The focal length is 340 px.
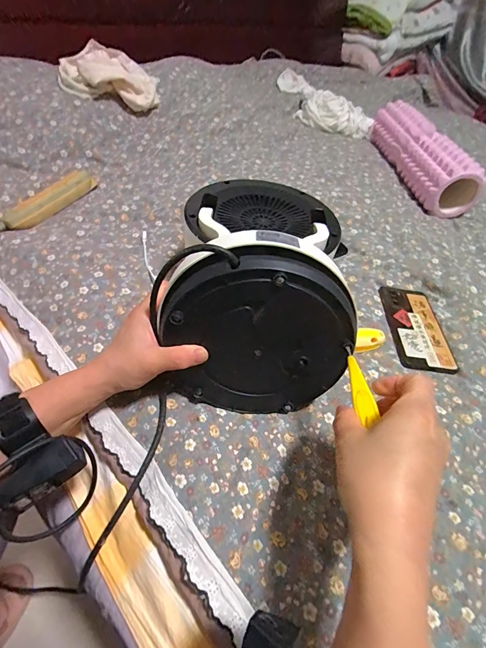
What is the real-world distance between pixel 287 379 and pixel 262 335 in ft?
0.218

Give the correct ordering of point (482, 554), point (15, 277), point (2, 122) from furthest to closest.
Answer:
point (2, 122), point (15, 277), point (482, 554)

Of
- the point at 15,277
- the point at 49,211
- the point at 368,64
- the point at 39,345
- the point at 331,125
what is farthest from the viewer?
the point at 368,64

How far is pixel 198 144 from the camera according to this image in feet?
2.713

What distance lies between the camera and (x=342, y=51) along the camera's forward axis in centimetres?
176.8

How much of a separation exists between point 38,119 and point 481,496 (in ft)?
3.096

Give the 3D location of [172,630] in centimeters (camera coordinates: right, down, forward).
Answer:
(-6.2, 27.1, 30.2)

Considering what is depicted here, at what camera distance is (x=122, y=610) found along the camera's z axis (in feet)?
1.077

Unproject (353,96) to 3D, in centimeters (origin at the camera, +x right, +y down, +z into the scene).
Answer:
(42.2, -87.2, 131.0)

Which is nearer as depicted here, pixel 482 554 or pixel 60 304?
pixel 482 554

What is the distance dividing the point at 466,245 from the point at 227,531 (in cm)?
71.7

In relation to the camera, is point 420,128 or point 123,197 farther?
point 420,128

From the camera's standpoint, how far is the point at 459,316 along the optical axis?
0.530 meters

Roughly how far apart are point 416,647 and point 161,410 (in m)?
0.282

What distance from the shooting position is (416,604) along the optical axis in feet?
0.587

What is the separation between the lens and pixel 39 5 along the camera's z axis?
886 millimetres

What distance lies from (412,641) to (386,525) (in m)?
0.050

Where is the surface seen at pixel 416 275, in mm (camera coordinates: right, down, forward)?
(295, -82, 581)

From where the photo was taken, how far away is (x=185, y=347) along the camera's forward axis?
1.106 feet

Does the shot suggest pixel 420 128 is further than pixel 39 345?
Yes

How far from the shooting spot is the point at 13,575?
66.2 cm

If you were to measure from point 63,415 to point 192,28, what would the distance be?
4.891ft

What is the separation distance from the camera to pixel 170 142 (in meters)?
0.813
